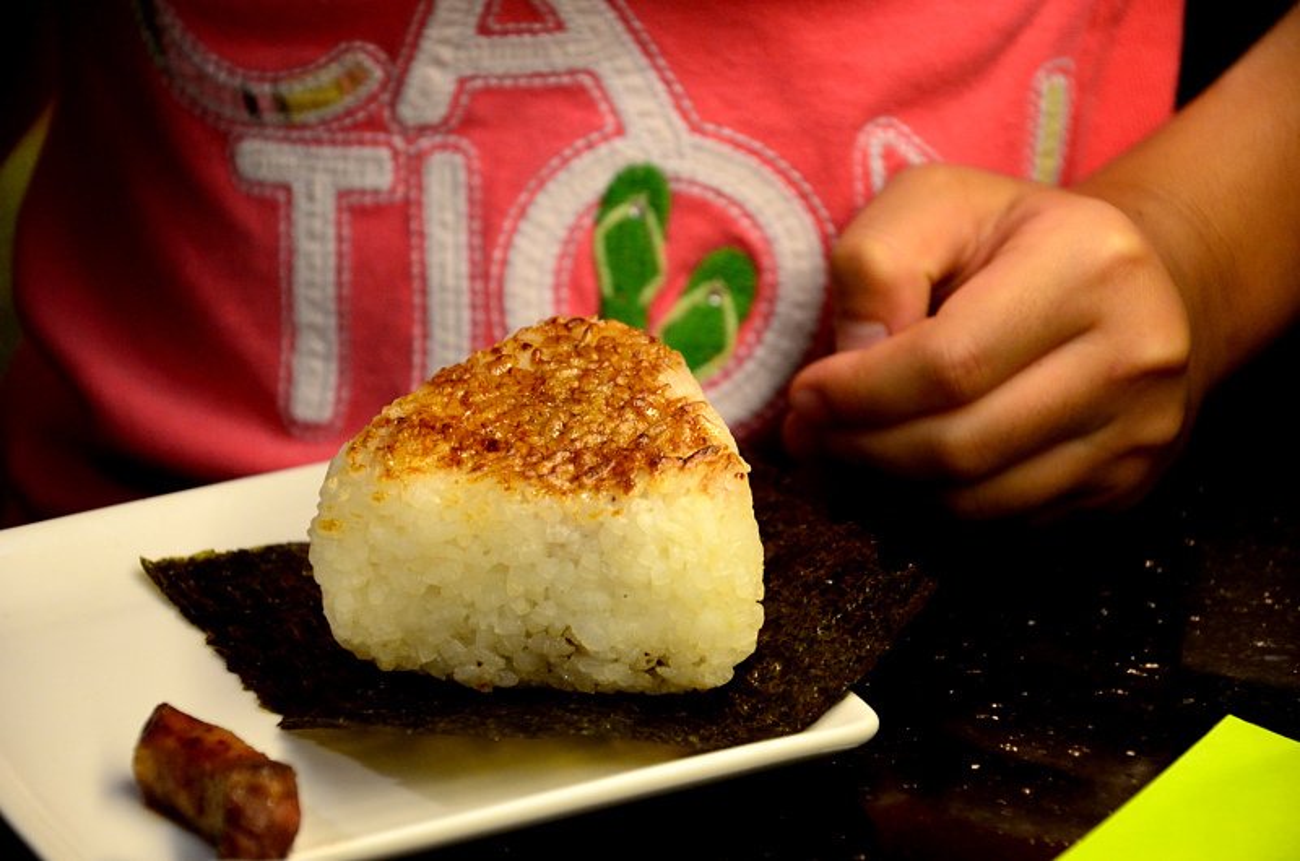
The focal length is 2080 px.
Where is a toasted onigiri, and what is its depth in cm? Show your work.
Pixel: (545, 522)
Endpoints: (311, 528), (756, 522)
Apparent size = sqrt((756 - 311)^2 + (528 - 522)^2) = 445 px
Physical size ≈ 8.1 cm
Depth = focal length * physical size / apparent size = 2080 * 8.1 / 445 = 37.9 cm
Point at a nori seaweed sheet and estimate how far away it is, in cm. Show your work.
Pixel: (753, 704)
Endpoints: (220, 652), (915, 613)
Apparent size = sqrt((915 - 220)^2 + (652 - 613)^2) = 696 px
Physical size ≈ 13.2 cm
Depth = focal length * physical size / apparent size = 2080 * 13.2 / 696 = 39.4 cm
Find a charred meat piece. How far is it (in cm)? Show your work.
Pixel: (216, 785)
Endpoints: (142, 731), (293, 839)
Apparent size = sqrt((293 - 142)^2 + (839 - 731)^2) = 186 px
Physical size ≈ 3.0 cm
Depth = focal length * physical size / apparent size = 2080 * 3.0 / 186 = 33.5 cm
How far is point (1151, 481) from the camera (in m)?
0.49
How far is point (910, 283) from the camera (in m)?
0.48
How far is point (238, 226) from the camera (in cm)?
51.5
